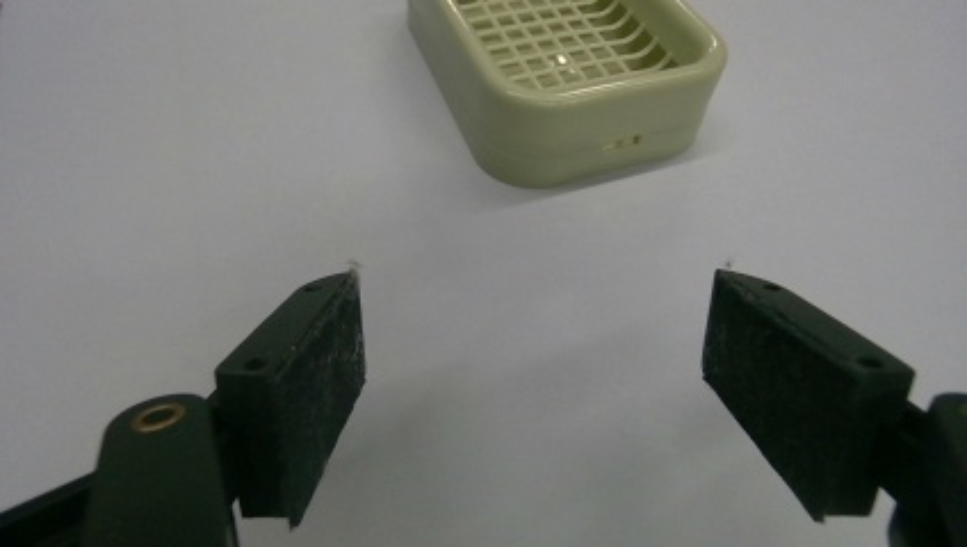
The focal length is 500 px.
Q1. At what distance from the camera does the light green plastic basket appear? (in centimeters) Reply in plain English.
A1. It's about 14.5 centimeters away.

